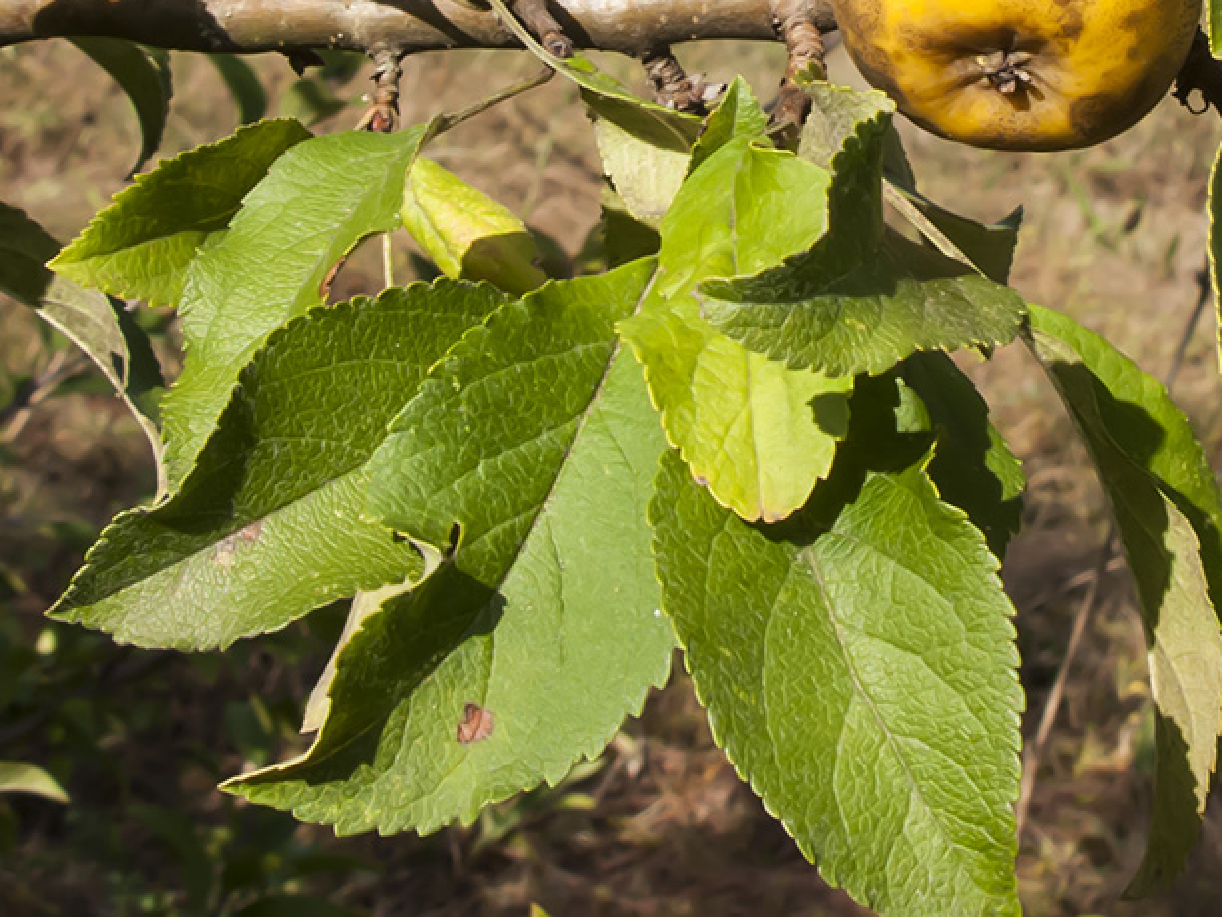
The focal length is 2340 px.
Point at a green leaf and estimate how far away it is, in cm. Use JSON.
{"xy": [1169, 571], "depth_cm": 36.3}
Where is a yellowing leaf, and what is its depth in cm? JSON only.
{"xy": [467, 230], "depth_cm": 38.6}
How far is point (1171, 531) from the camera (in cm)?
36.3
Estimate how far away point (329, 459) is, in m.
0.343
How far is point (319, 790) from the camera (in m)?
0.325
